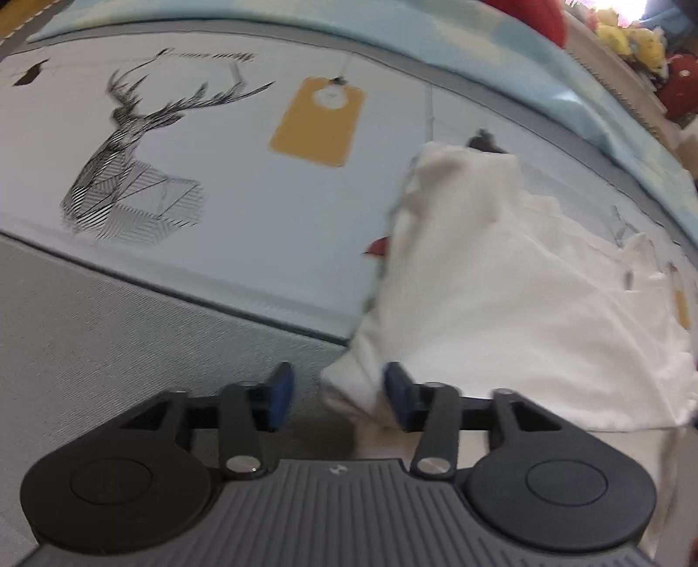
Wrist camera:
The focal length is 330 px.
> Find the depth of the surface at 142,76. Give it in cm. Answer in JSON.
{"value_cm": 22.7}
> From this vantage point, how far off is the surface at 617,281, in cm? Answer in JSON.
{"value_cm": 26.1}
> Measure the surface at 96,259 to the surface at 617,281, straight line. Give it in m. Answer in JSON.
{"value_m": 0.472}
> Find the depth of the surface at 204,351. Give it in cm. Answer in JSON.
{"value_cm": 16.0}
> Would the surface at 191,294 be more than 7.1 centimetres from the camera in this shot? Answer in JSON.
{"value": true}
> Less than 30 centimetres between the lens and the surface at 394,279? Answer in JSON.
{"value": true}
